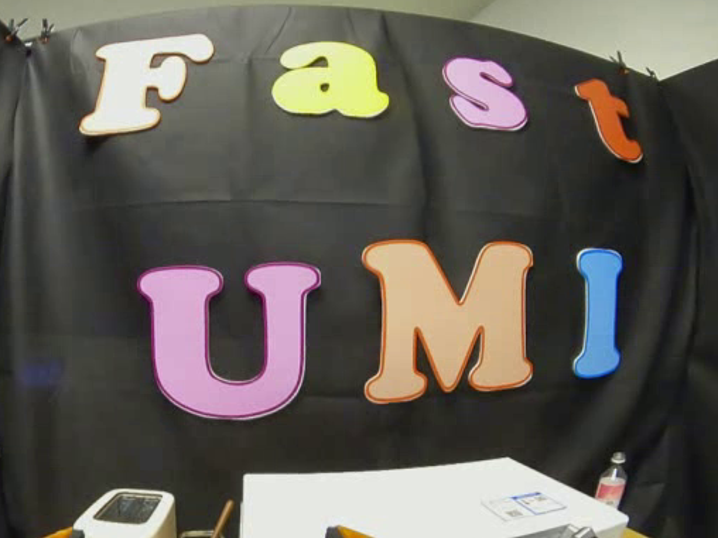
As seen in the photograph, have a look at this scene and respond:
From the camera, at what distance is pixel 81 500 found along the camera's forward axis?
592 millimetres

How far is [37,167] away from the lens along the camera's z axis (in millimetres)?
715

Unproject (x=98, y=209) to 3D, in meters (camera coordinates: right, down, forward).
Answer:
(-0.460, -0.137, 0.716)

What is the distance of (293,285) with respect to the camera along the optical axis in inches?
29.45

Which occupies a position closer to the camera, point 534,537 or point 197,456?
point 534,537

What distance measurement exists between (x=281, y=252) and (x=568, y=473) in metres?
0.79

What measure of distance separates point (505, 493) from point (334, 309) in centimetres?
42.7

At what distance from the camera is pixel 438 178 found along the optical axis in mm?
847

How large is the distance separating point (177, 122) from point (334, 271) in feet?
1.47

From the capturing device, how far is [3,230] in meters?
0.66

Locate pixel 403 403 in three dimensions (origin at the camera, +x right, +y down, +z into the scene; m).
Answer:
(0.086, 0.252, 0.743)

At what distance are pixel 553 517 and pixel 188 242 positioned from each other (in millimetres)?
714

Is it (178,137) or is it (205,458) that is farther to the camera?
(178,137)

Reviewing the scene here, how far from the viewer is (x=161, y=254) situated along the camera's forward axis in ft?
2.37

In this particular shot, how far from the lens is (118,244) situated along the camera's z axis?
2.327ft

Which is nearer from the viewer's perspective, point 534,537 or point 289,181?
point 534,537

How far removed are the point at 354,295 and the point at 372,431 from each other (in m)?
0.26

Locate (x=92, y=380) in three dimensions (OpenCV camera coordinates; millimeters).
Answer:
(-447, 213, 647)

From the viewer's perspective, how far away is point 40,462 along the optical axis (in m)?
0.58

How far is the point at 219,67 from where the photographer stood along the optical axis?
33.47 inches

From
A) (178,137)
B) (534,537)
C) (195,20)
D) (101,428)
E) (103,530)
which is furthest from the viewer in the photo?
(195,20)

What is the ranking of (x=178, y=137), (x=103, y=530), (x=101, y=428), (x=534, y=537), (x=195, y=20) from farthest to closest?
(x=195, y=20) → (x=178, y=137) → (x=101, y=428) → (x=103, y=530) → (x=534, y=537)

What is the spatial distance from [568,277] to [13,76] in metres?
1.30
